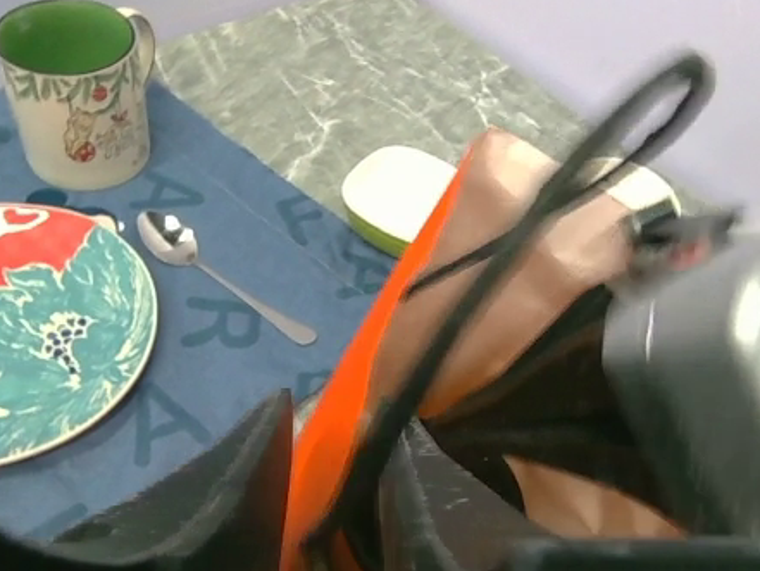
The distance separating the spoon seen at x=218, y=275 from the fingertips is 0.390 m.
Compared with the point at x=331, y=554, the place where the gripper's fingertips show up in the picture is higher.
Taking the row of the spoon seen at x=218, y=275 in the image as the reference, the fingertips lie below it.
